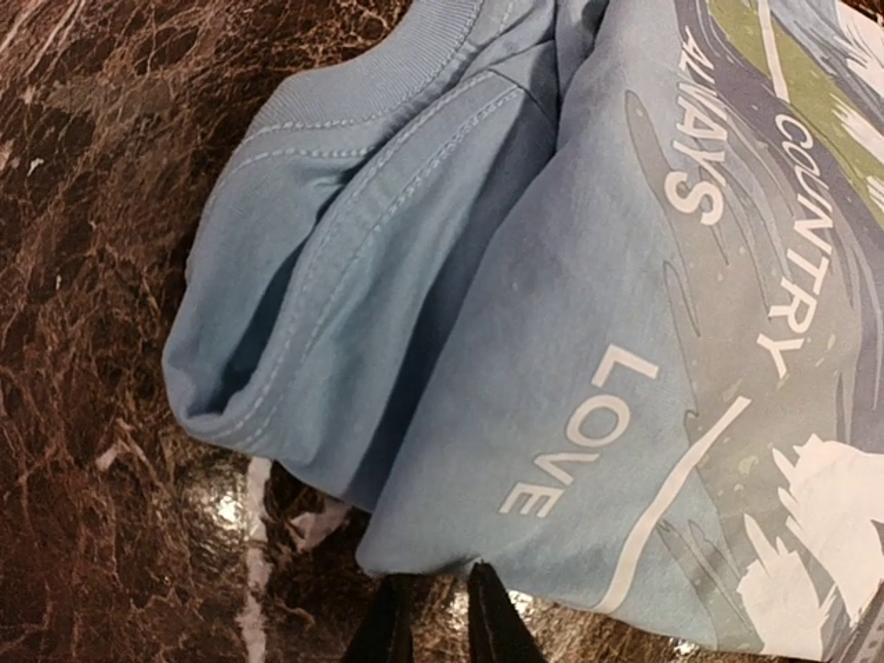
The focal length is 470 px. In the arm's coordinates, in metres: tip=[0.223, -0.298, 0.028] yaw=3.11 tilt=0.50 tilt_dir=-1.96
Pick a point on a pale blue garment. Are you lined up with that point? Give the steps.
Pale blue garment: at (361, 199)
Where the gripper would land: (429, 556)
Gap right in the picture ~ -0.015 m
Gap up in the picture ~ 0.079 m
Picture right, in the arm's axes = (cos(yaw), sin(yaw)) = (cos(3.11), sin(3.11)) = (-1.000, 0.032)
Picture up, in the arm's axes = (-sin(yaw), cos(yaw)) = (-0.032, -1.000)
Move = gap right * picture right + gap up * picture up = -0.015 * (-1.000, 0.032) + 0.079 * (-0.032, -1.000) = (0.012, -0.079) m
Target = tip + move = (0.223, -0.298) + (0.012, -0.079) = (0.235, -0.377) m
Length of the move = sqrt(0.012**2 + (-0.079)**2) = 0.080 m
Lined up (within 0.02 m)? 0.080 >= 0.02, so no
